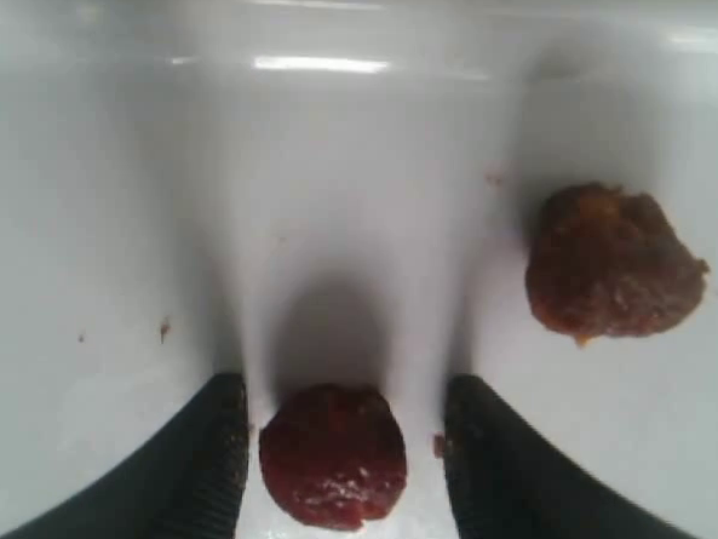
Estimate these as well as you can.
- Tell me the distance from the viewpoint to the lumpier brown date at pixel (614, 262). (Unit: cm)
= 9.7
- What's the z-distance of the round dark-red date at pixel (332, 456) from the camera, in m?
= 0.103
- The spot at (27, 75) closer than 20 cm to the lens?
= yes
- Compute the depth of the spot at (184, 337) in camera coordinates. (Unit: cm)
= 12.2
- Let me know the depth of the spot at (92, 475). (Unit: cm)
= 12.9
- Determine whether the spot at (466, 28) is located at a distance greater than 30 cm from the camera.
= no
